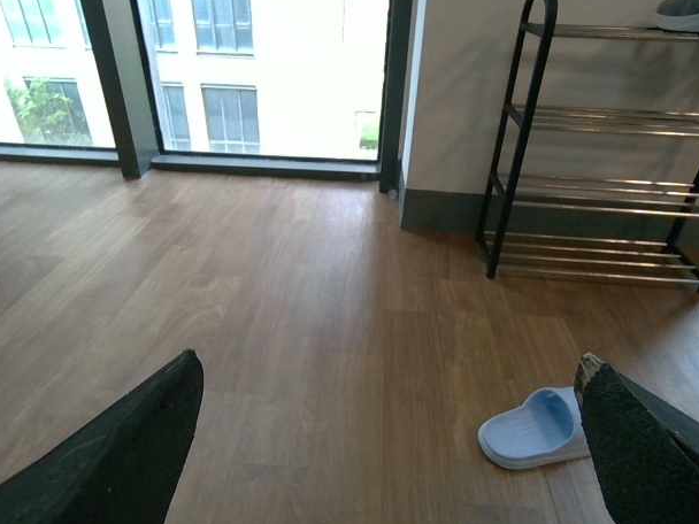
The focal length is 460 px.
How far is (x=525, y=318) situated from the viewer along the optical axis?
0.912 m

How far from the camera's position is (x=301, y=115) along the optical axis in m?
1.683

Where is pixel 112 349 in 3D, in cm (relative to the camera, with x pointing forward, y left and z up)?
(81.8, 43.0, -15.9)

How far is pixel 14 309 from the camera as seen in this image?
909 millimetres

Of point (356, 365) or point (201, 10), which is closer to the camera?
point (356, 365)

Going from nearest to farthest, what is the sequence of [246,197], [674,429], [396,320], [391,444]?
[674,429] → [391,444] → [396,320] → [246,197]

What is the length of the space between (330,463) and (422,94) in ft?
2.805

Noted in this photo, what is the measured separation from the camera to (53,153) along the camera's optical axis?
169.3 centimetres

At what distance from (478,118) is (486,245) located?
0.312 metres

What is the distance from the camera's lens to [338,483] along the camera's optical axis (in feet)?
2.009

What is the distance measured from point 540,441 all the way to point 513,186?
0.533 meters

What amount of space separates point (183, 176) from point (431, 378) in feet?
3.750

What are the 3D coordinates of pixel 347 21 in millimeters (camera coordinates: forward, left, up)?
(1519, 6, 794)

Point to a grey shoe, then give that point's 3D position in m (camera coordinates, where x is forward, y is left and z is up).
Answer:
(686, 12), at (0.860, -0.624, 0.462)

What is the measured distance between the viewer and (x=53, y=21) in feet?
5.143

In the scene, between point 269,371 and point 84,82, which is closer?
point 269,371

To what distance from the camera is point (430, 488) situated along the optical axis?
23.94 inches

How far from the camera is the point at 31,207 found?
1.316m
